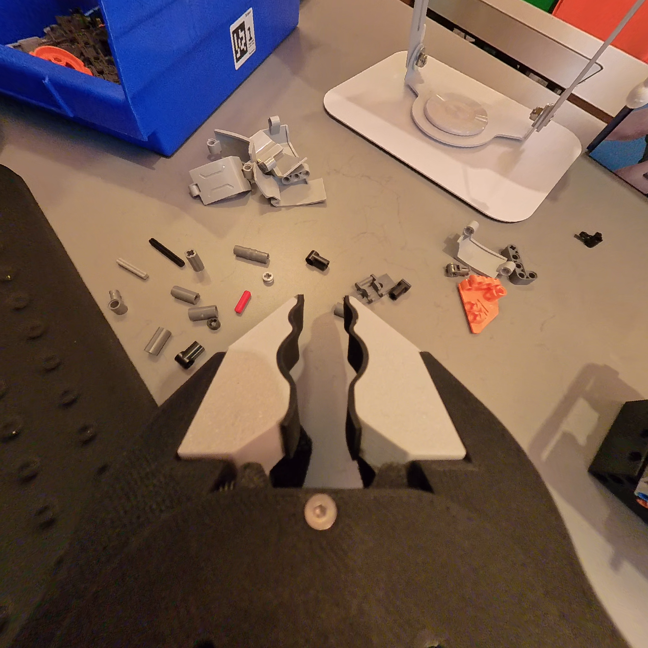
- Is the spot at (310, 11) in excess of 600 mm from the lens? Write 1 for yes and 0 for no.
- 0
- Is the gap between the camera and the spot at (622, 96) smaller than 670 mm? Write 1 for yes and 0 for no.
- 1
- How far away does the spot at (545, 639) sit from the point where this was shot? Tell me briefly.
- That's 37 mm.
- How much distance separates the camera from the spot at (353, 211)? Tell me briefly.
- The camera is 220 mm from the spot at (353, 211).
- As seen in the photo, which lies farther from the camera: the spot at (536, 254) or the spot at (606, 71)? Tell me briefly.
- It's the spot at (606, 71).
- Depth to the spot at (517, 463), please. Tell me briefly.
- It's 62 mm away.
